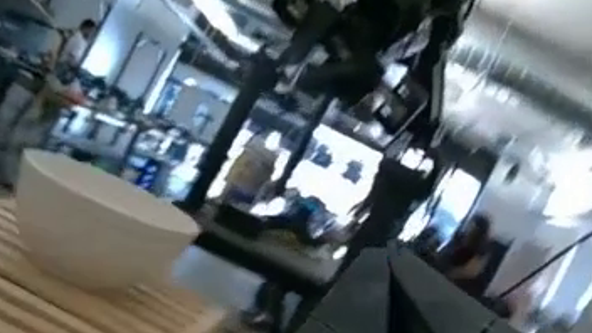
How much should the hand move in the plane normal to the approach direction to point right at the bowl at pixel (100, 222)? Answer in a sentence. The in-plane displacement from the gripper axis to the bowl at pixel (100, 222) amounts to 18 cm to the left and 10 cm down.
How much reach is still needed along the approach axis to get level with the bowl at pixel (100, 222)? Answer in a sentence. Along the tool axis, the bowl at pixel (100, 222) sits beyond the tool tip by 27 cm.
